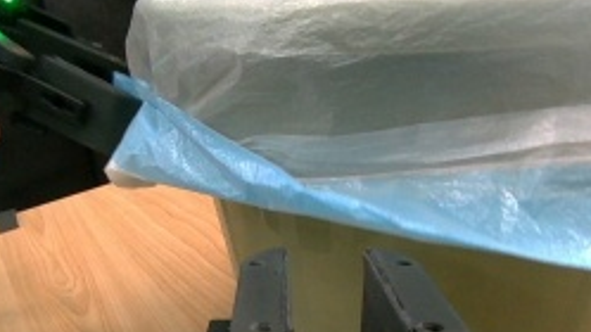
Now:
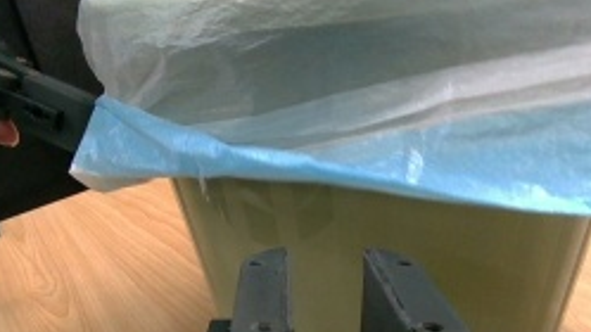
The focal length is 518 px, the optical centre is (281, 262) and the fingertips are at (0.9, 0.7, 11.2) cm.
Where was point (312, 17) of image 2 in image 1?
[414, 40]
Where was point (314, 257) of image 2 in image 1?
[346, 276]
